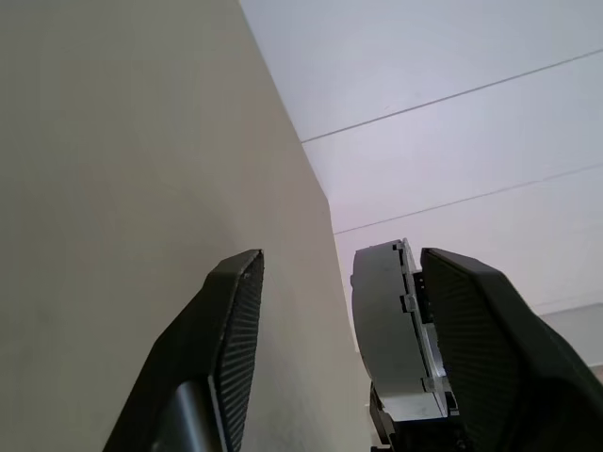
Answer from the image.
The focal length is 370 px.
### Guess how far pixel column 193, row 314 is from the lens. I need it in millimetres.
69 millimetres, roughly.

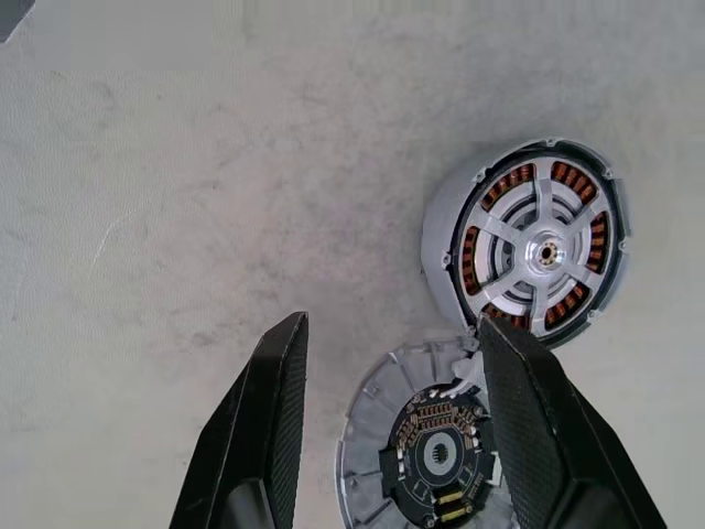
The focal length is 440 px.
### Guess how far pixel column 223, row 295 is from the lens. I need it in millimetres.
156 millimetres, roughly.

